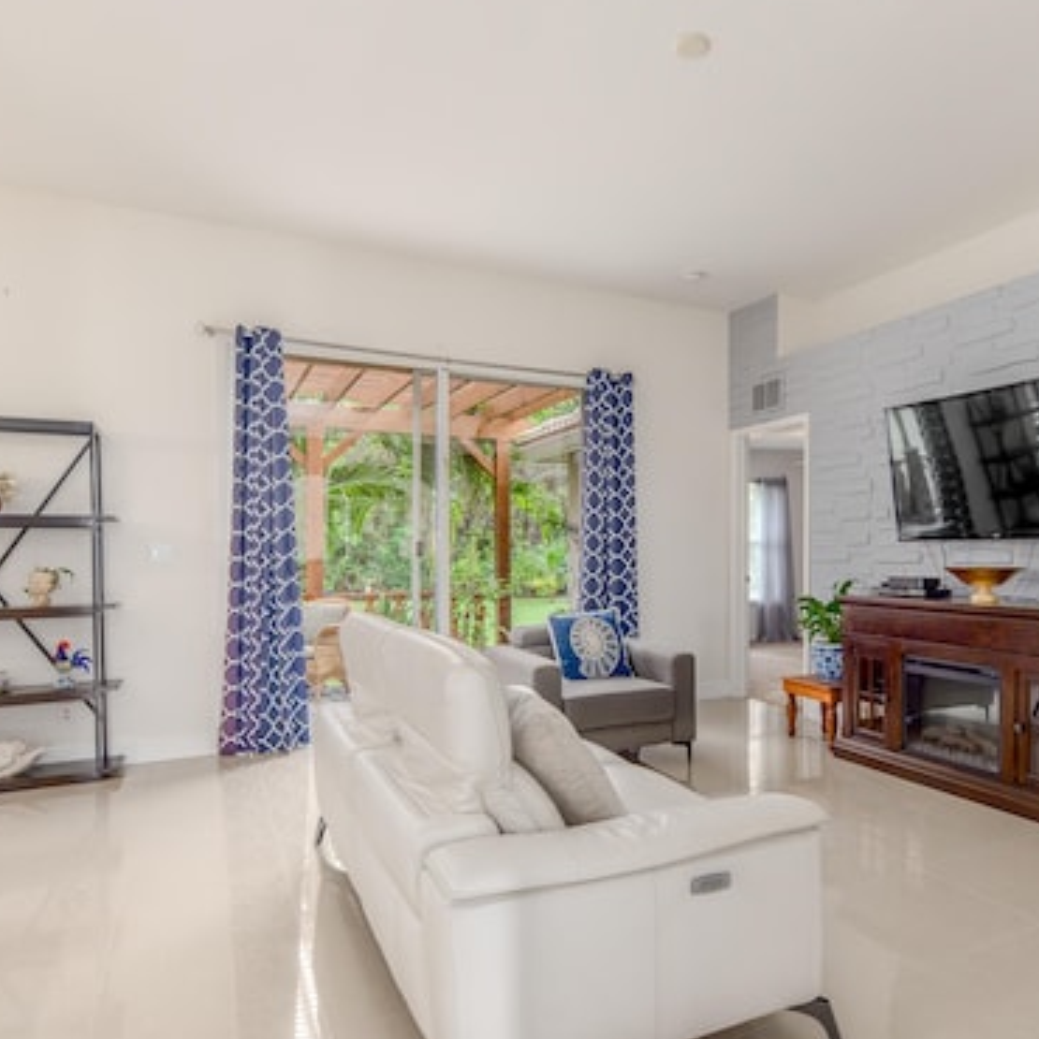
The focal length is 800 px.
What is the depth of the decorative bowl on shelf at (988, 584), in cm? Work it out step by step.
Opposite edges: (945, 567), (1022, 567)
True size: about 37.4 cm
Size in the image = 1022 - 945 = 77 px
Distance = focal length * true size / size in the image = 800 * 37.4 / 77 = 388.6 cm
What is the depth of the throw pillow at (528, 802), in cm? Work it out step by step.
Opposite edges: (508, 763), (560, 829)
True size: about 18.2 cm
Size in the image = sqrt((560 - 508)^2 + (829 - 763)^2) = 84 px
Distance = focal length * true size / size in the image = 800 * 18.2 / 84 = 173.3 cm
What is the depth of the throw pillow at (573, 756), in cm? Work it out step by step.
Opposite edges: (508, 686), (613, 819)
True size: about 38.9 cm
Size in the image = sqrt((613 - 508)^2 + (819 - 686)^2) = 169 px
Distance = focal length * true size / size in the image = 800 * 38.9 / 169 = 184.1 cm
